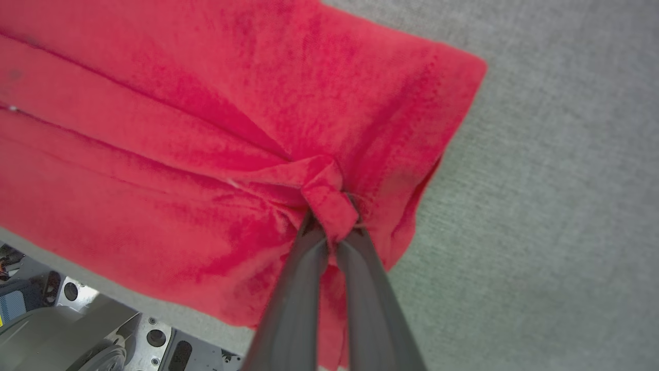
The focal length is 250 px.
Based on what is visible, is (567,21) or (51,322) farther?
(51,322)

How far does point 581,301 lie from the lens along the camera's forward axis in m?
0.101

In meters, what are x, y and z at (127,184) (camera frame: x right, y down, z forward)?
(-0.088, 0.001, 0.109)

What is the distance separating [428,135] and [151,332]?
0.455 metres

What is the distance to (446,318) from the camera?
0.107 meters

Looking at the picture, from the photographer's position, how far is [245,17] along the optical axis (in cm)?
8.9

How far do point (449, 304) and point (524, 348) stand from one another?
0.137 feet

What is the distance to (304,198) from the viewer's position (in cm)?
9.8

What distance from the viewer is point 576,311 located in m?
0.102

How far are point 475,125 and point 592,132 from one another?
4.5 cm

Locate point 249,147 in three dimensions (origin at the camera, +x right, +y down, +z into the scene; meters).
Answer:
(-0.030, -0.014, 0.098)

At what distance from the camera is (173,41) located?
0.093 m

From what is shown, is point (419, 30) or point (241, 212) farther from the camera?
point (241, 212)

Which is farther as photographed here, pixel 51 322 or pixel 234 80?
pixel 51 322

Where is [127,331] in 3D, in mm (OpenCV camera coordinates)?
(-276, 203, 334)

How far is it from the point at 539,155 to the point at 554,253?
4.1 centimetres

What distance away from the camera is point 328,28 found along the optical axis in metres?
0.087

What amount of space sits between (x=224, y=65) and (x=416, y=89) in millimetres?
70

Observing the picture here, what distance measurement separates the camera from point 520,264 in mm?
100

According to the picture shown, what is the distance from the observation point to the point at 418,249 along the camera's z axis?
102mm

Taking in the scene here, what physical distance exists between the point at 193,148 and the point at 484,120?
4.32 inches
